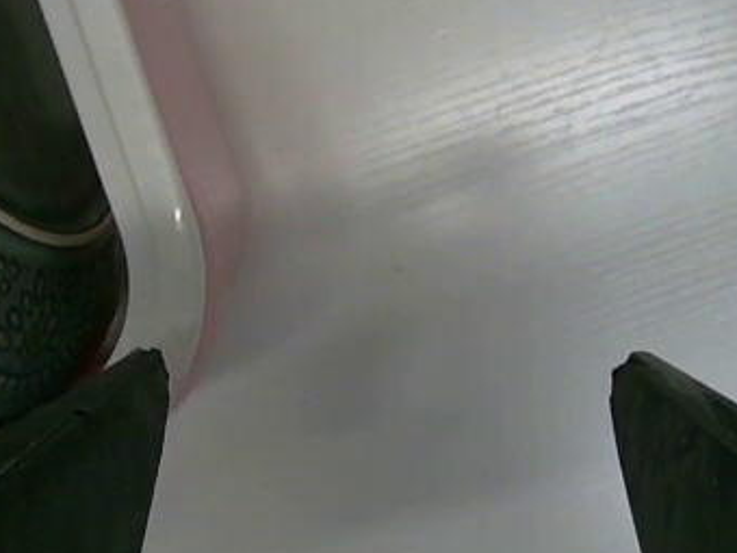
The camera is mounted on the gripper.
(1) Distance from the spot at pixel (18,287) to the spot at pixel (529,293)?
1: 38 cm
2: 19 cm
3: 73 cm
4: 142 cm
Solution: 2
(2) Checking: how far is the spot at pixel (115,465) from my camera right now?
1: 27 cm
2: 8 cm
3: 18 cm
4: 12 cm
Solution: 4
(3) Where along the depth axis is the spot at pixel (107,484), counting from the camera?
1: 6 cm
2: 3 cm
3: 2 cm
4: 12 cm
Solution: 4
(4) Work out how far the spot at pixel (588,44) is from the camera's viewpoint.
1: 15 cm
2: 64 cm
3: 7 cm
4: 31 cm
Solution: 4
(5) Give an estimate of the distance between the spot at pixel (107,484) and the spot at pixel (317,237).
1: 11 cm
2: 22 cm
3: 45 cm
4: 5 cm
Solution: 2
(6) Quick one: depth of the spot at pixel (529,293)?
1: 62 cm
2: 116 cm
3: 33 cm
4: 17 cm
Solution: 3
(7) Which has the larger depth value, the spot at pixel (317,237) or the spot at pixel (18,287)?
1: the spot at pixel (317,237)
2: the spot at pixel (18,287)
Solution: 1
